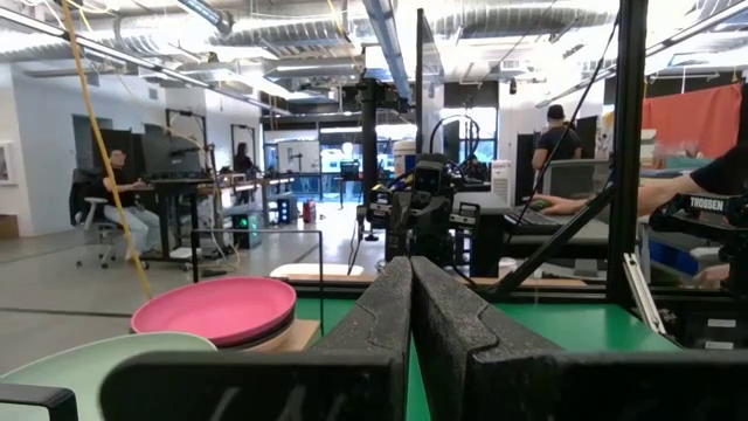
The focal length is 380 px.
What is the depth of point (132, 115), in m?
5.30
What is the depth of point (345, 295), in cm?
79.6
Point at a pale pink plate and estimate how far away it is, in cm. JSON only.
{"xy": [229, 309], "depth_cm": 52.1}
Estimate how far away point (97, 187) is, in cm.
431.5
